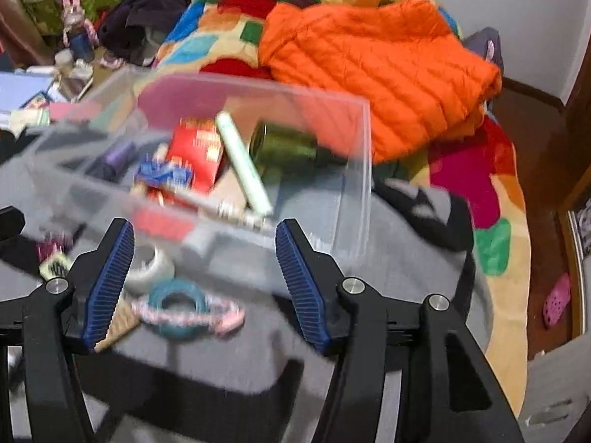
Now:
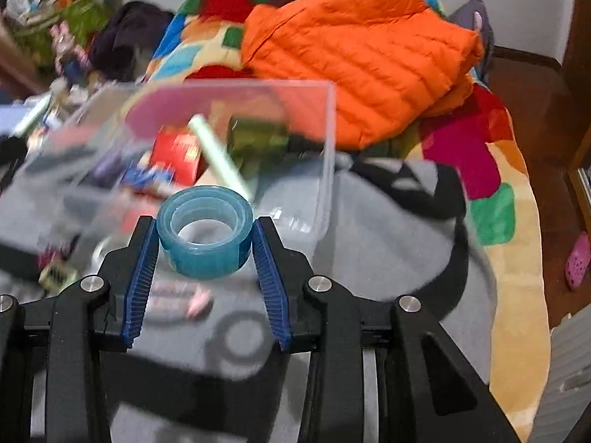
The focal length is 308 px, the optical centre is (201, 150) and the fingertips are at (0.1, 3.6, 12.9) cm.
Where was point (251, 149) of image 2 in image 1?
[273, 155]
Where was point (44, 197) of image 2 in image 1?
[47, 181]
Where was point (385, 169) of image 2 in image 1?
[404, 193]
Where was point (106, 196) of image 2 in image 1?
[117, 188]
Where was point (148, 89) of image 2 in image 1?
[161, 76]
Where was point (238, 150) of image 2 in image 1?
[263, 156]
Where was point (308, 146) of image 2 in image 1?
[330, 159]
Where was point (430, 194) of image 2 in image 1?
[444, 224]
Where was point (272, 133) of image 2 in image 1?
[297, 142]
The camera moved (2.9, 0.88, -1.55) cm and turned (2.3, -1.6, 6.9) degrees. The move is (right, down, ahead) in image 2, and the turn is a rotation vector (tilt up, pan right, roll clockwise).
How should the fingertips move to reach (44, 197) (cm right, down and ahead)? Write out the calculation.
Match in image 1: (47, 181)
Lens distortion: too large to triangulate
Depth by eye ≈ 24.2 cm
Right of the camera ≈ -13.7 cm
Down from the camera ≈ 4.2 cm
From the fingertips = (right, down, depth) - fingertips = (-13.7, 4.2, 24.2) - (0.1, 3.6, 12.9) = (-13.8, 0.6, 11.3) cm
Between the fingers? no
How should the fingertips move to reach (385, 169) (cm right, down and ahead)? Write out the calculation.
Match in image 1: (404, 193)
Lens distortion: too large to triangulate
Depth by eye ≈ 23.6 cm
Right of the camera ≈ 16.2 cm
Down from the camera ≈ 1.6 cm
From the fingertips = (right, down, depth) - fingertips = (16.2, 1.6, 23.6) - (0.1, 3.6, 12.9) = (16.1, -2.0, 10.7) cm
Between the fingers? no
